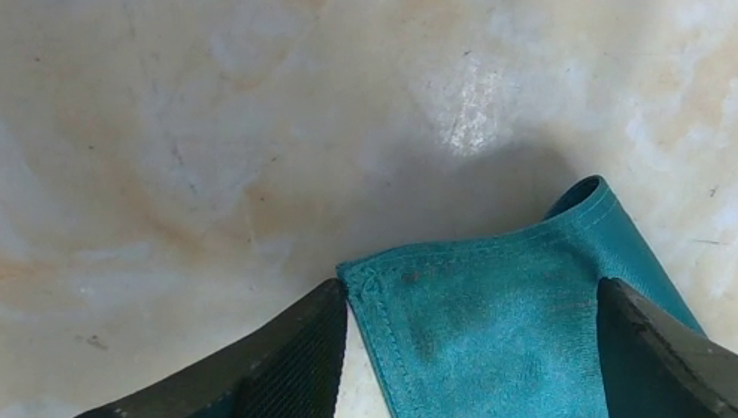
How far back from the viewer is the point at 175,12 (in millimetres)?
127

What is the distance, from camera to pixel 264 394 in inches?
3.69

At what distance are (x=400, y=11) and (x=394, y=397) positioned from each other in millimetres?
94

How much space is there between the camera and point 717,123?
0.164 metres

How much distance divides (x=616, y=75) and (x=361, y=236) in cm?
7.4

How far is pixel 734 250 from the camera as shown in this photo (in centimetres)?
18.2

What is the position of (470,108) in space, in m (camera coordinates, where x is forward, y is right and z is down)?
(0.146, 0.023, -0.023)

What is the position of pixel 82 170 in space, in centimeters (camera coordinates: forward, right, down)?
(13.3, -5.4, -0.7)

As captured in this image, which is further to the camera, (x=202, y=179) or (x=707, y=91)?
(x=707, y=91)

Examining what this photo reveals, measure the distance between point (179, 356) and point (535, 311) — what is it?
8.5cm

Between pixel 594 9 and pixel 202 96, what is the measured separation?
89 mm

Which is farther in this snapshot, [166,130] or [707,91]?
[707,91]

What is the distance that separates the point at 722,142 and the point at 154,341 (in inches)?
6.02

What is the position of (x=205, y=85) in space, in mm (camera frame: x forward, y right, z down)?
(133, -31, -24)

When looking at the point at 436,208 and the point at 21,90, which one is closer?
the point at 21,90

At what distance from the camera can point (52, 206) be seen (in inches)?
5.30

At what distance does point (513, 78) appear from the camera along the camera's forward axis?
146mm

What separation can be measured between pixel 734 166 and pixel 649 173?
3.0 cm

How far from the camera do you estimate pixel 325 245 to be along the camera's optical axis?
0.495 ft

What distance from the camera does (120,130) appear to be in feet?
0.434

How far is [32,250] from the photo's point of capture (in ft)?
0.449
